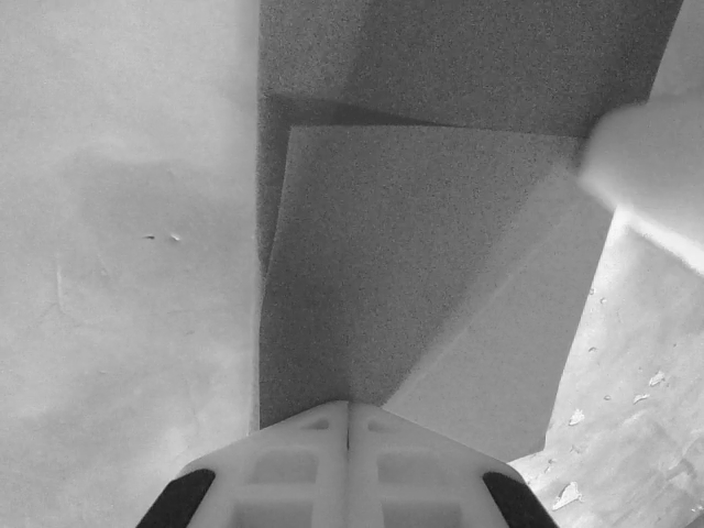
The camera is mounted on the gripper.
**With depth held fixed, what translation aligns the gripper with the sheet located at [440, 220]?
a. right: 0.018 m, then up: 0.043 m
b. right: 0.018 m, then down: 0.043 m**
a.

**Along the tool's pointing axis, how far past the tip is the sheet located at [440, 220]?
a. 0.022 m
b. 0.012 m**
b.

